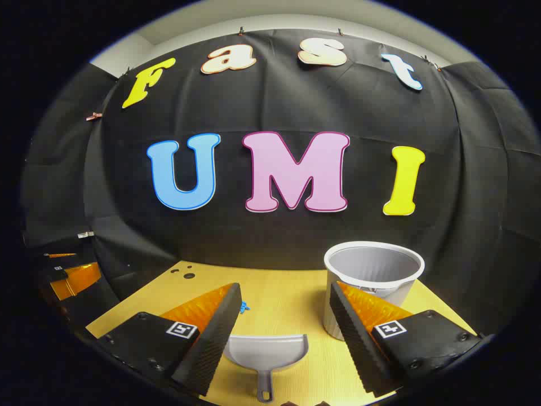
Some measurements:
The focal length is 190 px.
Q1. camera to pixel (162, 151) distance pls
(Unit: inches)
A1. ~24.0 inches.

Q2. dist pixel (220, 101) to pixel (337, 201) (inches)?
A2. ~24.5 inches.

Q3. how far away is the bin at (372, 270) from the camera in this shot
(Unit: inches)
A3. ~16.3 inches.

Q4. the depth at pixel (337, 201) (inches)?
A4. ~24.0 inches.

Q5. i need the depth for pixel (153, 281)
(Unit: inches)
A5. ~23.6 inches.

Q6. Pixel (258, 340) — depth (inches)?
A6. ~13.0 inches.

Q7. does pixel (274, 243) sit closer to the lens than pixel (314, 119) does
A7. No.

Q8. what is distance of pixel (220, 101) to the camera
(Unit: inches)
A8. ~22.6 inches.

